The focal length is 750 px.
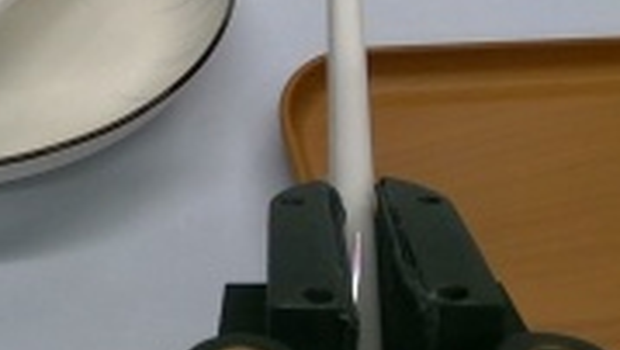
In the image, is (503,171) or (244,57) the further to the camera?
(244,57)

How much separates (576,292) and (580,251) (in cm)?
1.6

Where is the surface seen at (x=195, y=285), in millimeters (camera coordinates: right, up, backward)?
(-31, -30, -204)

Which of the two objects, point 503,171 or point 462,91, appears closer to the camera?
point 503,171

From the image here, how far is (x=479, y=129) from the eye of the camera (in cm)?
25.9

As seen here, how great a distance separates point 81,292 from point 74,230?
0.02 metres

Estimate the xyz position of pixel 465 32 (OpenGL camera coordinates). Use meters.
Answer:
(0.060, 0.055, -0.299)

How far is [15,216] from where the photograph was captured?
209mm

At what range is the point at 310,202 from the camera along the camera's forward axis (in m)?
0.10

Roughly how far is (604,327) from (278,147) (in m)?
0.11

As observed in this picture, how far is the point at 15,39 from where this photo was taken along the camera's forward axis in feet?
0.81

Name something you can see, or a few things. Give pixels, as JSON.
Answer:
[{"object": "white chopstick", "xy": [348, 46]}]

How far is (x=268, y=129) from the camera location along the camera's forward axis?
24.7 centimetres

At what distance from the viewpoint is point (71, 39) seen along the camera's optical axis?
0.25 meters

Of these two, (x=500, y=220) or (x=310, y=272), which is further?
(x=500, y=220)

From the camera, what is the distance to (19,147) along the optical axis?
0.706ft

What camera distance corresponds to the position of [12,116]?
225 millimetres
